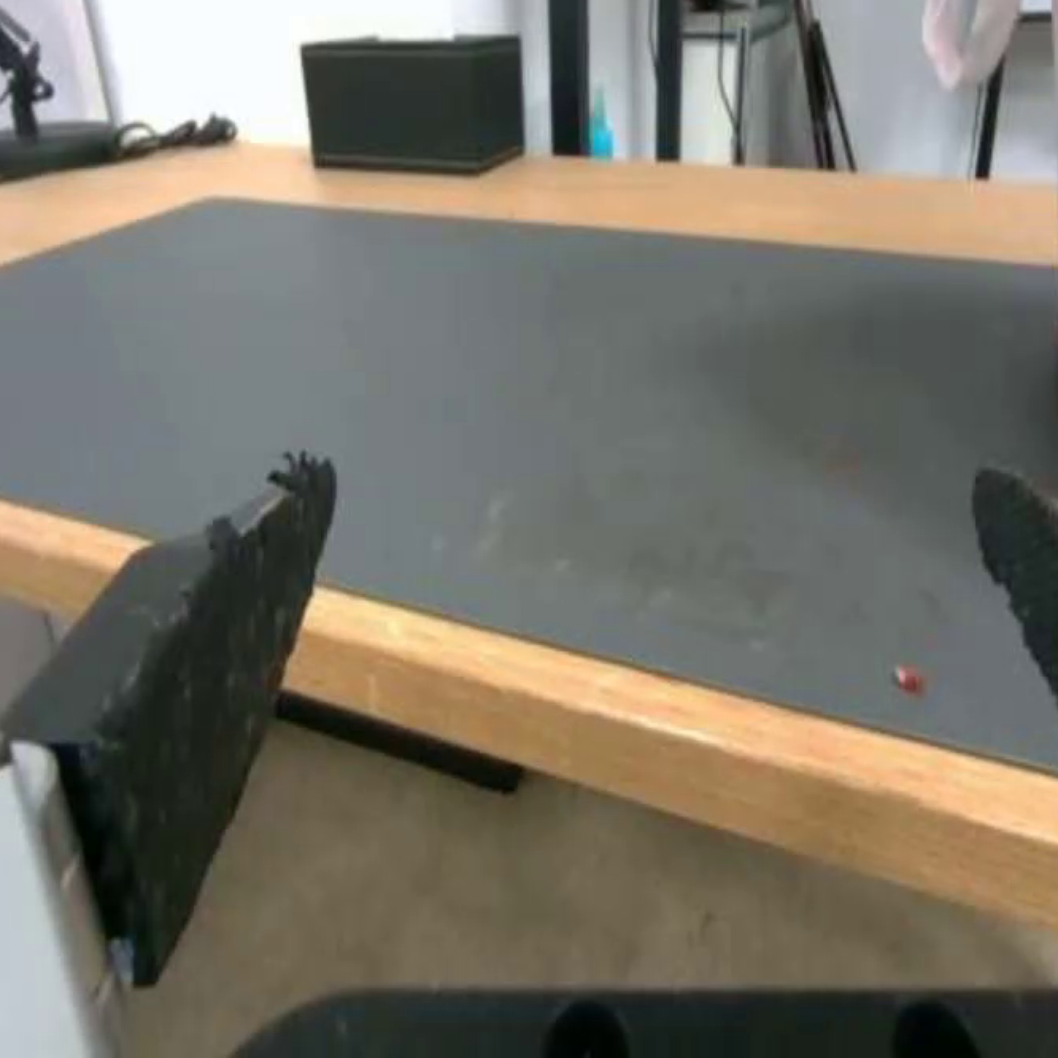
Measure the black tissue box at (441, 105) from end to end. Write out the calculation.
Physical size ≈ 22.8 cm
Edges: (308, 107), (522, 104)
Size in the image = √((522 − 308)² + (107 − 104)²) = 214 px
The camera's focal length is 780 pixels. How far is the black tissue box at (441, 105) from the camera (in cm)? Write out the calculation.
Distance from the camera = focal length × physical size ÷ size in the image = 780 × 22.8 ÷ 214 = 83.1 cm
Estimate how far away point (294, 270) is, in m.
0.558
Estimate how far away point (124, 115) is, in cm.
107.7
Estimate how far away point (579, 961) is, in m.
1.039
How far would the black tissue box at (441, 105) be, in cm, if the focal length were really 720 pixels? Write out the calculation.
Distance from the camera = focal length × physical size ÷ size in the image = 720 × 22.8 ÷ 214 = 76.7 cm
